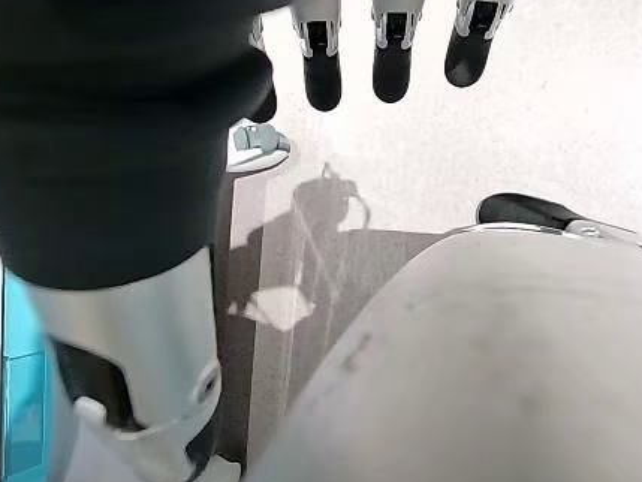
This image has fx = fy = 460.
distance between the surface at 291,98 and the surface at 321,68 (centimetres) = 66
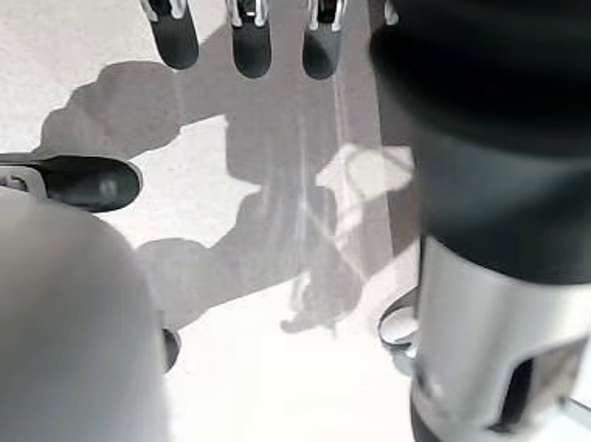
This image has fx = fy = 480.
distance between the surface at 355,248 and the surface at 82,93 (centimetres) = 47
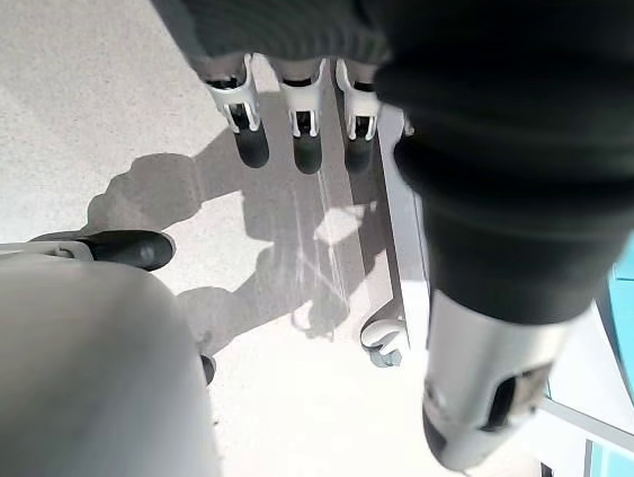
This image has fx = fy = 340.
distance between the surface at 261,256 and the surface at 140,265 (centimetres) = 22
